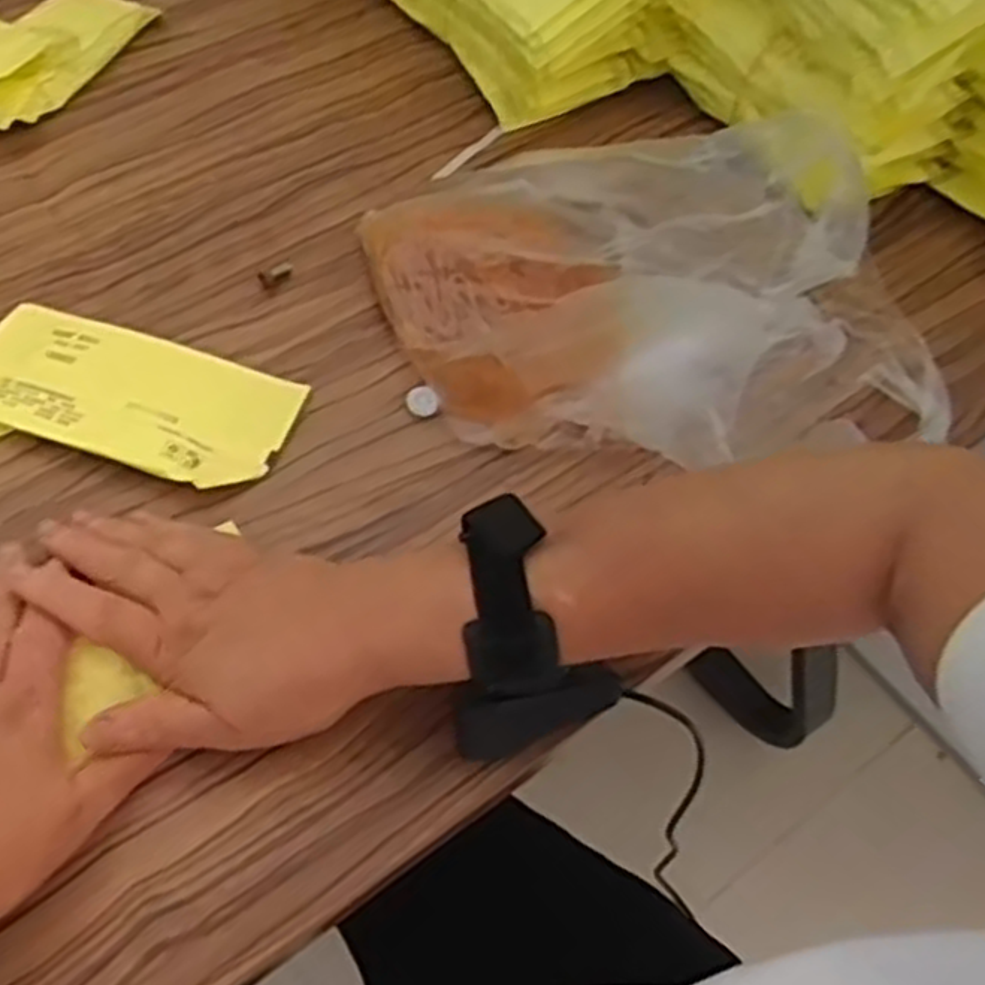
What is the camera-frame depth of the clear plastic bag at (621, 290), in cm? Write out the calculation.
Edge pixels: (397, 343), (878, 279)
Actual span parallel to the image plane: about 26.0 cm
Span in pixels = sqrt((878 - 397)^2 + (343 - 279)^2) = 485 px
Focal length: about 1040 px
Depth = focal length * actual span / span in pixels = 1040 * 26.0 / 485 = 55.8 cm
